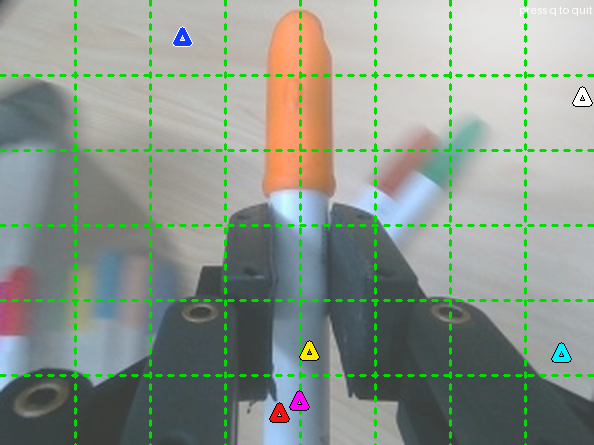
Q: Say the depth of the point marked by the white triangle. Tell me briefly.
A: 25.8 centimetres or so.
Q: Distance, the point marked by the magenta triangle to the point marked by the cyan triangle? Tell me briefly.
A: Around 16.6 centimetres, point to point.
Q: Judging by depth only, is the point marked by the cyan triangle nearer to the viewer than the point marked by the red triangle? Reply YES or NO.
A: NO.
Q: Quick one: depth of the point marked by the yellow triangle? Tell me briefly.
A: I'd say 9.4 centimetres.
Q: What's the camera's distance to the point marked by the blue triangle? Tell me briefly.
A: Looks like 38.3 centimetres.
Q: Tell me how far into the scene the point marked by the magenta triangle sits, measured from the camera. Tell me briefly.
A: 9.2 centimetres or so.
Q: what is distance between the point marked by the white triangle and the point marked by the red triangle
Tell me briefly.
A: Straight line: 25.3 centimetres.
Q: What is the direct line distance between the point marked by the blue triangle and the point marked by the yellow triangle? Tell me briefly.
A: roughly 36.0 centimetres
